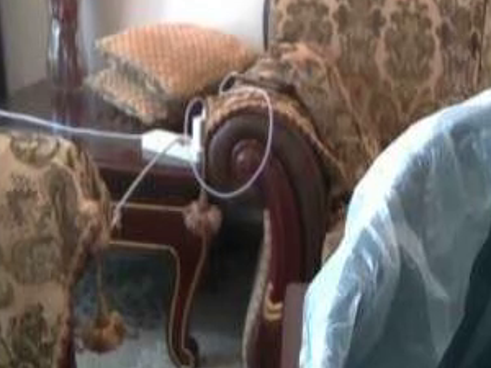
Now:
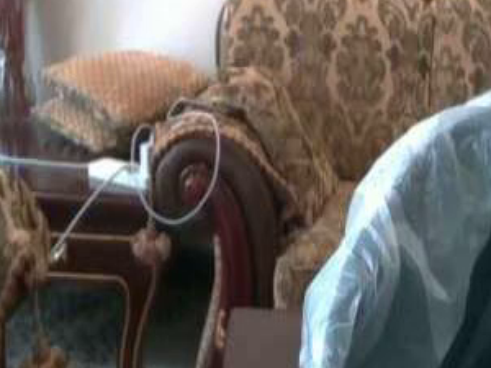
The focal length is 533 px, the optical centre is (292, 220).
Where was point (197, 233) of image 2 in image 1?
[248, 206]
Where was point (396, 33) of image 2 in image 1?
[447, 10]
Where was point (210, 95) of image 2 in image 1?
[258, 70]
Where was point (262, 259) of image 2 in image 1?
[311, 234]
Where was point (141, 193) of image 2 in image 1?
[194, 166]
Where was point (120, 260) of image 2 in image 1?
[172, 231]
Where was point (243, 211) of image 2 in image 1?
[293, 187]
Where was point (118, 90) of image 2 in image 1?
[170, 63]
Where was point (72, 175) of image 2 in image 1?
[125, 146]
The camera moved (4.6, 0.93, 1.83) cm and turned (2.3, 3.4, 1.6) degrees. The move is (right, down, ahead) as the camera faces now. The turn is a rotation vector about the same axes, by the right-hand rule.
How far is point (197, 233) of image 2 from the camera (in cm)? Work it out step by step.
Same point in image 1: (248, 206)
Lens distortion: small
Corrected for the turn = (248, 206) rotated by (-2.3, -3.4, -1.6) degrees = (216, 229)
Shift in x = 216 - 197 = 19 px
Pixels from centre = 216 - 292 = -76 px
Depth = (focal length * move right - pixels from centre * move ahead) / shift = (533 * 4.6 - (-76) * 1.83) / 19 = (2451.8 - (-139.08)) / 19 = 2590.88 / 19 = 136.4 cm
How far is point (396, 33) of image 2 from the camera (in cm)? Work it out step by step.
Same point in image 1: (447, 10)
Lens distortion: small, but non-square pixels can throw off triangulation
Depth ≈ 185.1 cm
